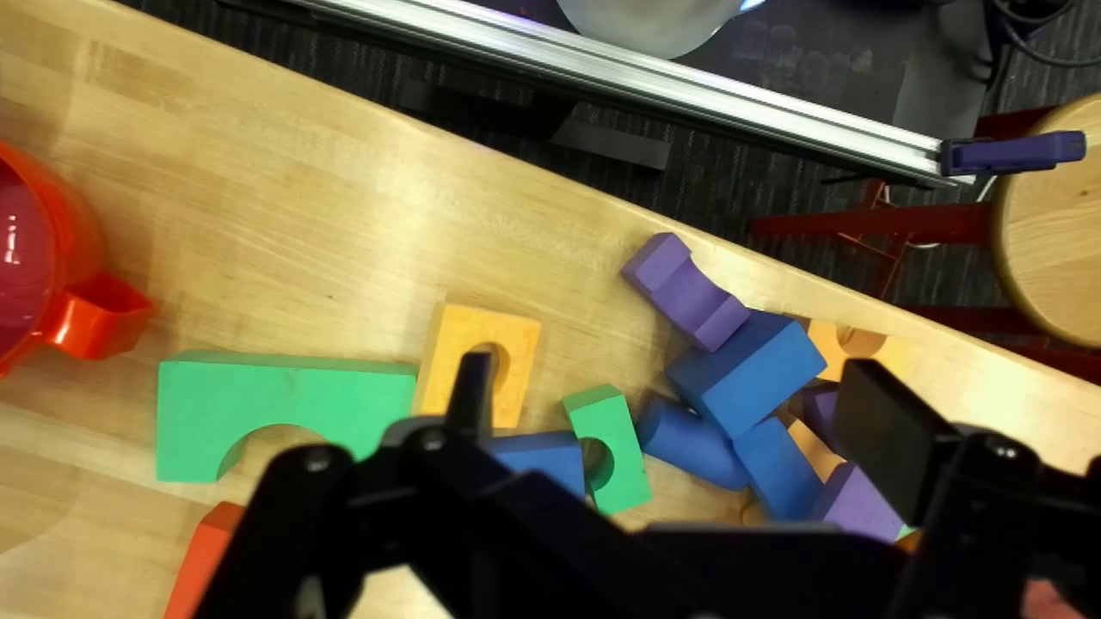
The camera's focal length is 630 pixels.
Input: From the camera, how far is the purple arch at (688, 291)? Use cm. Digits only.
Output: 42.4
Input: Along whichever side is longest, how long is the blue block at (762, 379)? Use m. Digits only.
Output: 0.081
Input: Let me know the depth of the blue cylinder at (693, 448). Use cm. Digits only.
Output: 41.8
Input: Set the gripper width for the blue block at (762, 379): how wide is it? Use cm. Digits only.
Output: 5.3
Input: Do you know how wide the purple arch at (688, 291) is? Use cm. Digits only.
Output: 3.8
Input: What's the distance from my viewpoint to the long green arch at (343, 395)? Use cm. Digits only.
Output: 39.7
